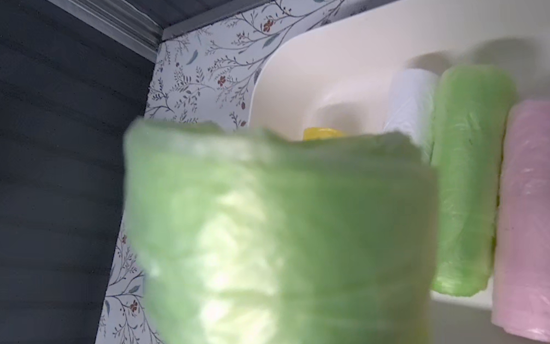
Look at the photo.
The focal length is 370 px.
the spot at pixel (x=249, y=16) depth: 526 mm
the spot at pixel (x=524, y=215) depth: 200 mm
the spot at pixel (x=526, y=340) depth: 212 mm
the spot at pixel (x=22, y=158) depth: 595 mm
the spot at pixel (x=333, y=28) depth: 306 mm
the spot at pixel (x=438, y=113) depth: 254 mm
